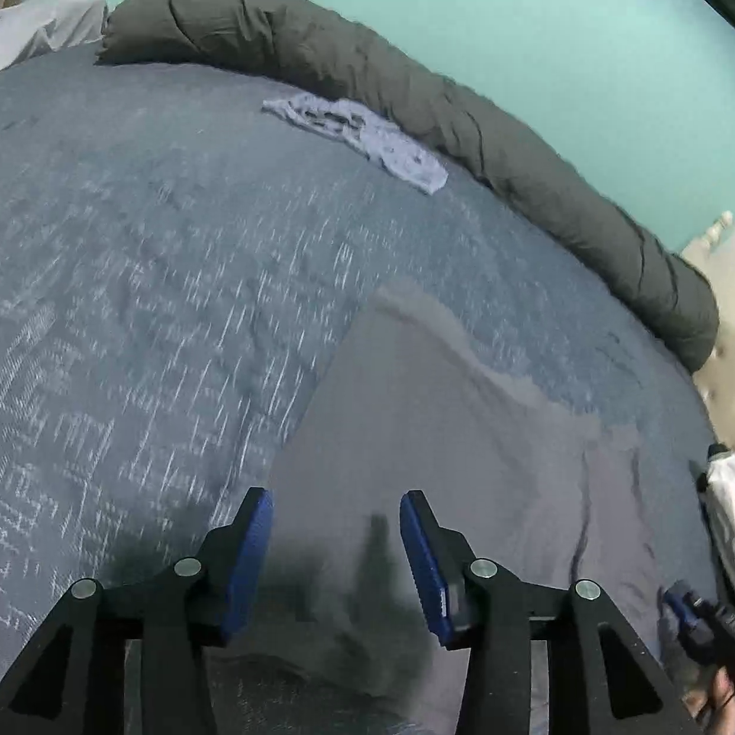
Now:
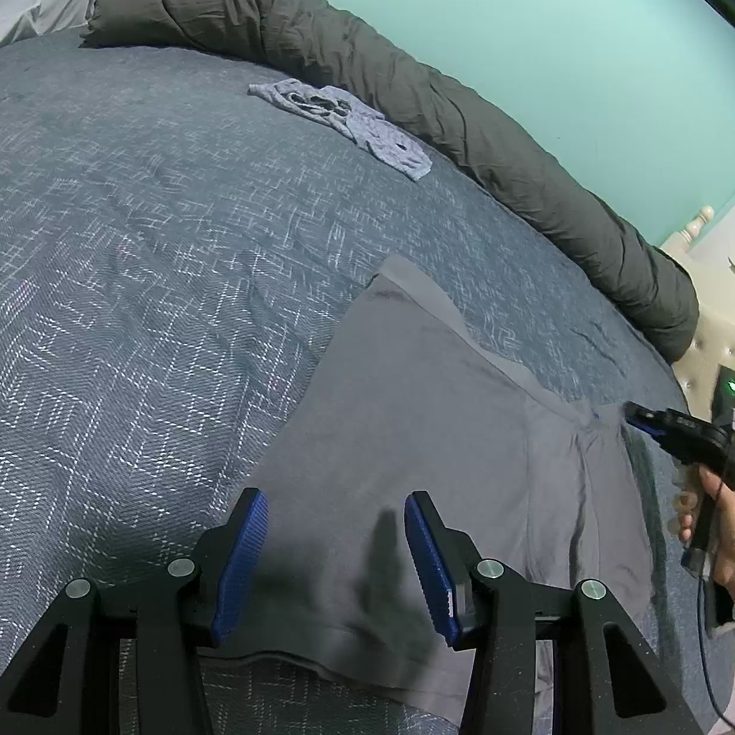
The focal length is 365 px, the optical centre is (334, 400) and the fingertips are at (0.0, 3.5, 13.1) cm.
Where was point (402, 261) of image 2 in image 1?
[408, 282]
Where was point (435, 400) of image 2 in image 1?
[435, 421]
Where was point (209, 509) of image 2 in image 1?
[210, 522]
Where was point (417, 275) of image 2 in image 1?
[421, 296]
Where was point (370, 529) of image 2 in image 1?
[364, 544]
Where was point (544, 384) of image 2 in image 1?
[554, 400]
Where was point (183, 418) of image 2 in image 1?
[187, 439]
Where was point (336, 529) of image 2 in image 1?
[333, 544]
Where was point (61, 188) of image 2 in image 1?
[77, 215]
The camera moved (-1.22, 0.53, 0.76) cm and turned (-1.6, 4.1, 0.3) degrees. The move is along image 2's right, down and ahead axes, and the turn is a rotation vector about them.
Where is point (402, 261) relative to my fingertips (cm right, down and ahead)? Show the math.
In image 1: (408, 282)
Lens distortion: small
Corrected for the turn = (408, 282) rotated by (1.6, -4.1, -0.3) degrees = (381, 272)
Shift in x = 381 - 402 = -21 px
Pixels from centre = 381 - 334 = 47 px
Depth = (focal length * move right - pixels from centre * move ahead) / shift = (365 * (-1.22) - 47 * 0.76) / (-21) = (-445.3 - 35.72) / (-21) = -481.02 / (-21) = 22.9 cm
Right of the camera ~ 4.6 cm
Down from the camera ~ -9.3 cm
Offset = (right, down, depth) - fingertips = (4.6, -9.3, 22.9) - (0.0, 3.5, 13.1) = (4.6, -12.8, 9.8) cm
Between the fingers? no
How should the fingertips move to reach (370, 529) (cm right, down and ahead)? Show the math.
In image 1: (364, 544)
Lens distortion: small
Corrected for the turn = (364, 544) rotated by (1.6, -4.1, -0.3) degrees = (338, 532)
Shift in x = 338 - 370 = -32 px
Pixels from centre = 338 - 334 = 4 px
Depth = (focal length * move right - pixels from centre * move ahead) / shift = (365 * (-1.22) - 4 * 0.76) / (-32) = (-445.3 - 3.04) / (-32) = -448.34 / (-32) = 14.0 cm
Right of the camera ~ 1.4 cm
Down from the camera ~ 5.2 cm
Offset = (right, down, depth) - fingertips = (1.4, 5.2, 14.0) - (0.0, 3.5, 13.1) = (1.4, 1.7, 0.9) cm
Between the fingers? no
